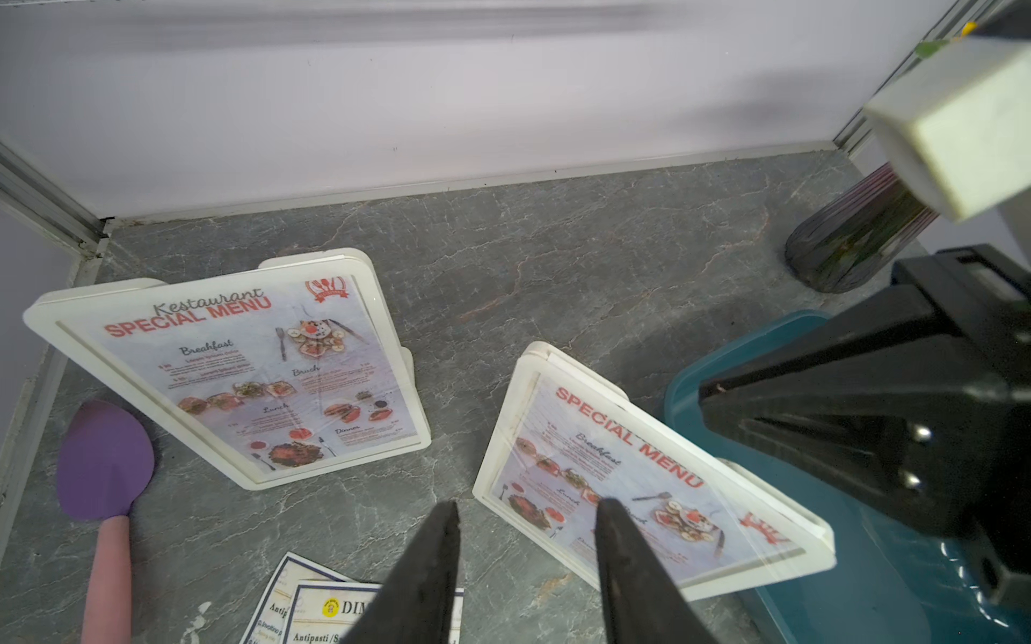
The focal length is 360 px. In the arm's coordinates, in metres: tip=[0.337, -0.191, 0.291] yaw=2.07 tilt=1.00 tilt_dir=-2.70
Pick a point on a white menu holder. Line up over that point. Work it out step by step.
White menu holder: pixel (578, 448)
Where the gripper would land: (491, 538)
Error right in the image ≈ 0.043 m
Error up in the image ≈ 0.040 m
Image right, in the arm's axes = (cos(yaw), sin(yaw)) = (cos(2.07), sin(2.07)) = (-0.479, 0.878)
Image up, in the arm's axes = (-sin(yaw), cos(yaw)) = (-0.878, -0.479)
Move = error right * image right + error up * image up = 0.043 * (-0.479, 0.878) + 0.040 * (-0.878, -0.479) = (-0.056, 0.019) m
New position = tip + move = (0.337, -0.191) + (-0.056, 0.019) = (0.281, -0.172) m
Distance to move = sqrt((-0.056)^2 + 0.019^2) = 0.059 m
Lined up already (within 0.02 m)? 0.059 >= 0.02, so no
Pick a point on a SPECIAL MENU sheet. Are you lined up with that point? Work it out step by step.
SPECIAL MENU sheet: pixel (266, 358)
Where the gripper would land: (491, 538)
Error right in the image ≈ -0.155 m
Error up in the image ≈ 0.092 m
Image right, in the arm's axes = (cos(yaw), sin(yaw)) = (cos(2.07), sin(2.07)) = (-0.479, 0.878)
Image up, in the arm's axes = (-sin(yaw), cos(yaw)) = (-0.878, -0.479)
Move = error right * image right + error up * image up = -0.155 * (-0.479, 0.878) + 0.092 * (-0.878, -0.479) = (-0.007, -0.180) m
New position = tip + move = (0.337, -0.191) + (-0.007, -0.180) = (0.330, -0.371) m
Distance to move = sqrt((-0.007)^2 + (-0.180)^2) = 0.180 m
Lined up (within 0.02 m)? 0.180 >= 0.02, so no
